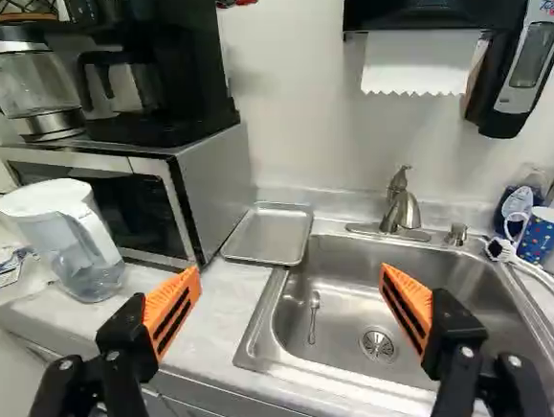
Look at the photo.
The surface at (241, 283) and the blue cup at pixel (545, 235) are 74 centimetres apart.
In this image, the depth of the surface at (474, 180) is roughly 65 centimetres.
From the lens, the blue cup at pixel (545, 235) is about 49 centimetres away.
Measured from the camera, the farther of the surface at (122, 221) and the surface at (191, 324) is the surface at (122, 221).
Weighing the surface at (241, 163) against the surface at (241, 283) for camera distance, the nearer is the surface at (241, 283).
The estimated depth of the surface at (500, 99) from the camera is 47 centimetres.
